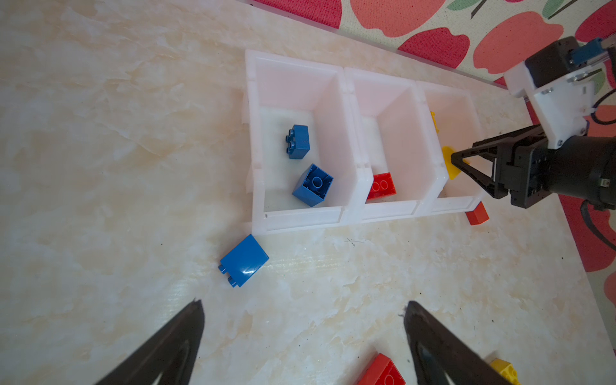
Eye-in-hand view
In which lateral direction, left or right, does the blue lego sit relative to the gripper?
Answer: left
